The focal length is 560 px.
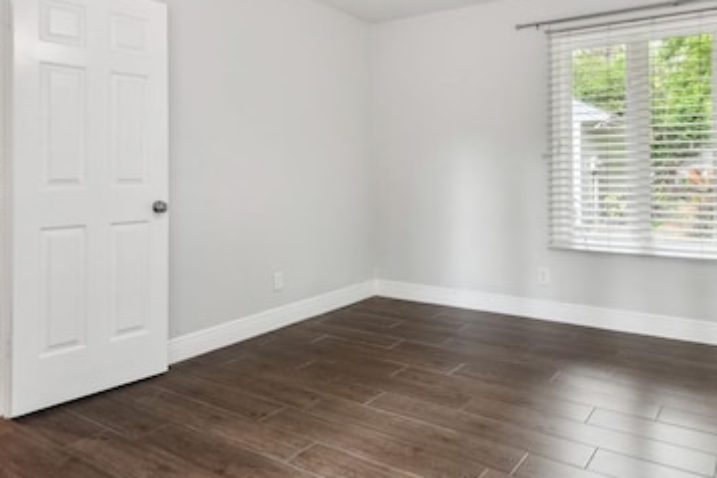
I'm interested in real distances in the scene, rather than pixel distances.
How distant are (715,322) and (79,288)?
400cm

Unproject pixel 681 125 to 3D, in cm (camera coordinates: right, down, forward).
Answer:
(223, -79, 380)

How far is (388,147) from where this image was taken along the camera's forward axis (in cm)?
524

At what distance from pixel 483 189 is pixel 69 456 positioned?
3468mm

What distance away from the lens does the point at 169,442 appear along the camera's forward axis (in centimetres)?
261

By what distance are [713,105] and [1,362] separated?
4.48 meters

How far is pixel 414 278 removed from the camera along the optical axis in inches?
205

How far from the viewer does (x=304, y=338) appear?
415cm

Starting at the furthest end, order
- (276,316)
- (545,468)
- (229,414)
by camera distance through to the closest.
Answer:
(276,316)
(229,414)
(545,468)

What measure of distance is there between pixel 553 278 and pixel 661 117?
1435mm

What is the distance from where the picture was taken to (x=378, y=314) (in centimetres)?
476

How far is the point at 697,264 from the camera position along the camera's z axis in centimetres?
390

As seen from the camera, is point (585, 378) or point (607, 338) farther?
point (607, 338)

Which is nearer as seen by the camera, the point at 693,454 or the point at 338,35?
the point at 693,454

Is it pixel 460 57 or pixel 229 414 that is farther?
pixel 460 57

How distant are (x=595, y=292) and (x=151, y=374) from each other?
3163mm

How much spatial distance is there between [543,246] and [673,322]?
3.37 feet

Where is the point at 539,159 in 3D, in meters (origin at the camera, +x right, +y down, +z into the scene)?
(1.44, -0.65, 4.43)

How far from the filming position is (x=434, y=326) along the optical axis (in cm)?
439

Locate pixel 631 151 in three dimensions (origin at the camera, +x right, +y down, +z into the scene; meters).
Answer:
(1.99, -0.65, 4.03)

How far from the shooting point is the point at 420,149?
5039 mm

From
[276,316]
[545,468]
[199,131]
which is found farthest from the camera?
[276,316]

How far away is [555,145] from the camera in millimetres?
4331
